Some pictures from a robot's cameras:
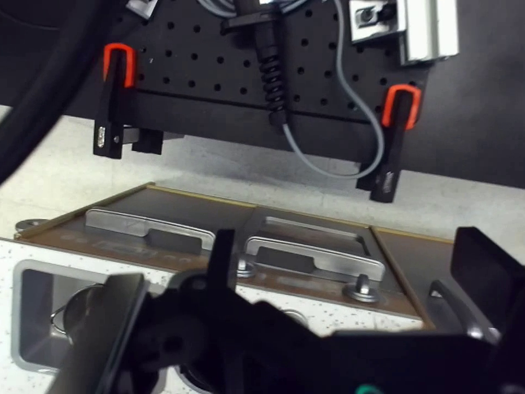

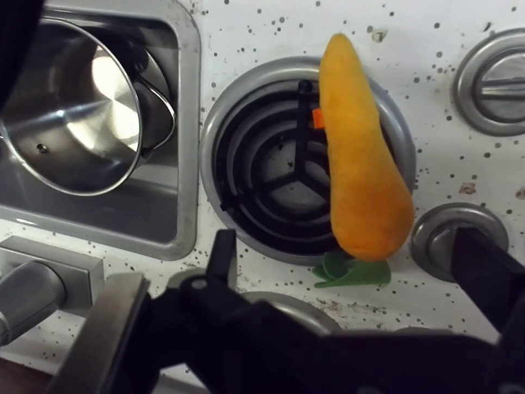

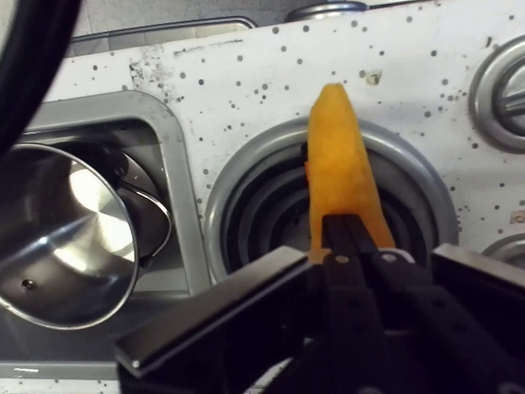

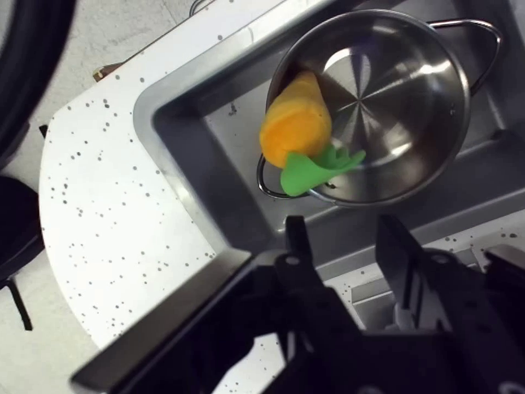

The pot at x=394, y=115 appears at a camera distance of twenty-seven centimetres.
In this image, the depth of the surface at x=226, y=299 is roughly ten centimetres.
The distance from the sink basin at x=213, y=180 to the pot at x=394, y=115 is fourteen centimetres.
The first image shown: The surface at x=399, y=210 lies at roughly one hundred four centimetres from the camera.
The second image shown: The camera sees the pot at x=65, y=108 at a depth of thirty-three centimetres.
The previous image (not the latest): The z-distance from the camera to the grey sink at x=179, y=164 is twenty-two centimetres.
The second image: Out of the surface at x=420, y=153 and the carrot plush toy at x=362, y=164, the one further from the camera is the surface at x=420, y=153.
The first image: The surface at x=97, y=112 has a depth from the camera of thirty-eight centimetres.
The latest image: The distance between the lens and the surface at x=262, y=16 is twenty-three centimetres.
